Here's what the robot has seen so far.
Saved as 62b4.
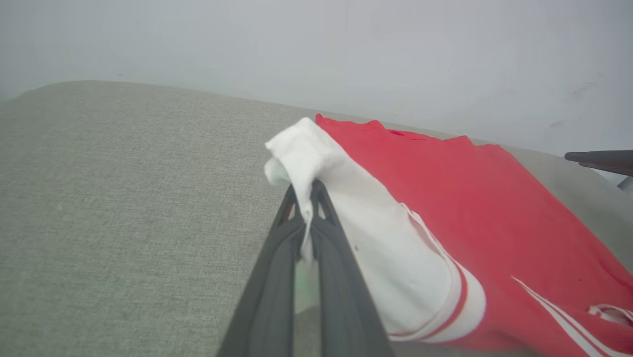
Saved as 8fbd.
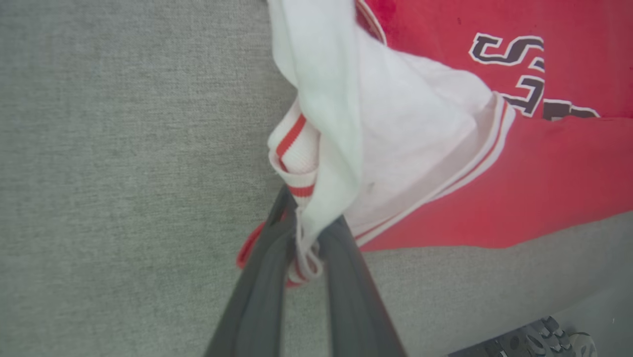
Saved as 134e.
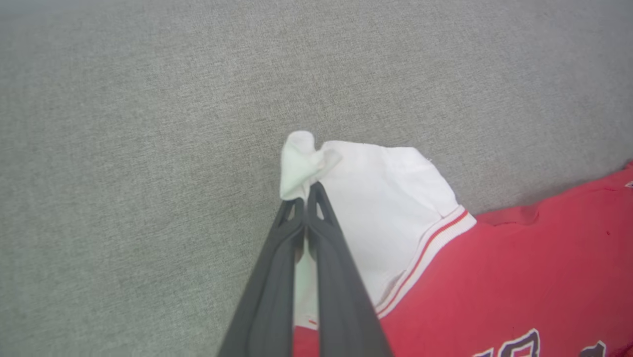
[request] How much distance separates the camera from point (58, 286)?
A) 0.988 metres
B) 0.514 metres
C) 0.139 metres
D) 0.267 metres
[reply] C
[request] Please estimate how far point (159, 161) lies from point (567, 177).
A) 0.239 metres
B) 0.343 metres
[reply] B
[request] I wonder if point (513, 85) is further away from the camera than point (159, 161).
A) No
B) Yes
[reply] B
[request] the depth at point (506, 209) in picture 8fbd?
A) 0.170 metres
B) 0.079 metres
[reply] A
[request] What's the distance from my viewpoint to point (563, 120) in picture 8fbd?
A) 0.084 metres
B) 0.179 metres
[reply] B
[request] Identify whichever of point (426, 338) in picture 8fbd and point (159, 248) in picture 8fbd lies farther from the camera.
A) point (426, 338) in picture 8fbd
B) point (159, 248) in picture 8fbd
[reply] A
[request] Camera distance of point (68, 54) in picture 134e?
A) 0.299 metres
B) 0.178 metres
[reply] B
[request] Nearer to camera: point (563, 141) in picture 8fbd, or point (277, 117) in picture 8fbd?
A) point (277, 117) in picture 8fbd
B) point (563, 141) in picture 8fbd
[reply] A
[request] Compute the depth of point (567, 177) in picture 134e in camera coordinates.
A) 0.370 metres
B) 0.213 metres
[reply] B
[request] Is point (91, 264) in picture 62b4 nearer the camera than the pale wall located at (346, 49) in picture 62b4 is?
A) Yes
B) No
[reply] A
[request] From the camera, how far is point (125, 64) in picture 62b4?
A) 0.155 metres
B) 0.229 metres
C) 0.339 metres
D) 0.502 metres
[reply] D
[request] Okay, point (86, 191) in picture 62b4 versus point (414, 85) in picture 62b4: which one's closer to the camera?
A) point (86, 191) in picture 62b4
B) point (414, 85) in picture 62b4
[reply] A
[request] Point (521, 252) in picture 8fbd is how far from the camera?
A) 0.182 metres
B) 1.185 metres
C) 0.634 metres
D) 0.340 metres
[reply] A
